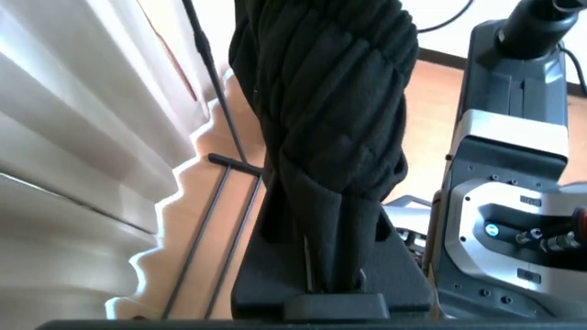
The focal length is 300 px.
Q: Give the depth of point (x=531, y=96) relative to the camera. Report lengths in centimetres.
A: In this image, the depth of point (x=531, y=96) is roughly 48.0 centimetres.
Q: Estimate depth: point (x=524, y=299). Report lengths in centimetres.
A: The camera is separated from point (x=524, y=299) by 38.1 centimetres.
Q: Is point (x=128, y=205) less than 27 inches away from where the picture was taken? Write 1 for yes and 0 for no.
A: 0
